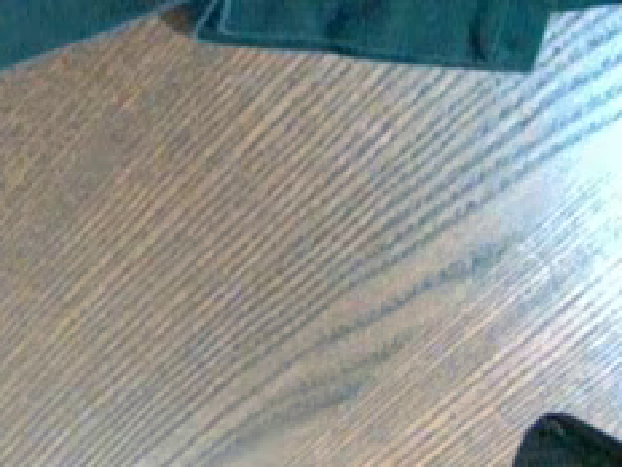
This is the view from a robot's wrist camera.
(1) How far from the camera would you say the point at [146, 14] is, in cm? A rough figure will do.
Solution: Roughly 19 cm.
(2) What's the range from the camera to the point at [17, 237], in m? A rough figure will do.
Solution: Roughly 0.22 m.
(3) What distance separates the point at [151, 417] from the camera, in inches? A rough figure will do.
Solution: Roughly 9 in.
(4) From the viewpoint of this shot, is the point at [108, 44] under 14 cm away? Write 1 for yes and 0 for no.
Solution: 0
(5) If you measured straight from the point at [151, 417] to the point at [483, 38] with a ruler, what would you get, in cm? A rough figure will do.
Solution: Roughly 13 cm.
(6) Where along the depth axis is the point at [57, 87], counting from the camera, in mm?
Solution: Roughly 209 mm.
